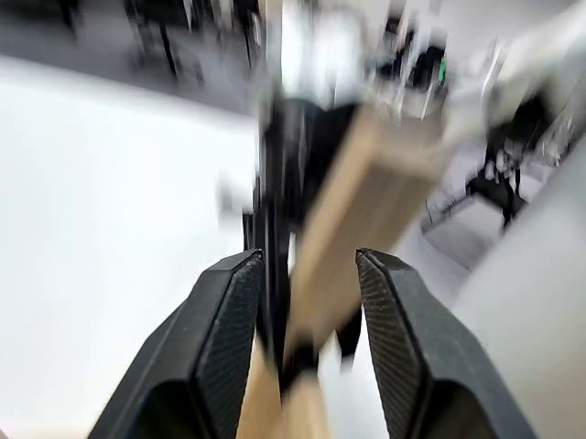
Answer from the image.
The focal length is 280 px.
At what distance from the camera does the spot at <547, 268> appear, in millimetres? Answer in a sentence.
It's about 178mm away.
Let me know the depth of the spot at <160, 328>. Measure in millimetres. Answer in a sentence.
That's 61mm.
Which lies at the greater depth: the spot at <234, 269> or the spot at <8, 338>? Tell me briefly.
Probably the spot at <8, 338>.
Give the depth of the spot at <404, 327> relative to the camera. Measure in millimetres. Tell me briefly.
Roughly 59mm from the viewpoint.
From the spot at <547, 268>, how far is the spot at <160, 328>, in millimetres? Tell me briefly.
Around 221mm.
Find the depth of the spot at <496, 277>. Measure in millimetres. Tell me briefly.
Somewhere near 211mm.
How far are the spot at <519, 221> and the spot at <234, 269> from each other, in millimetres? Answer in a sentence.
My estimate is 226mm.
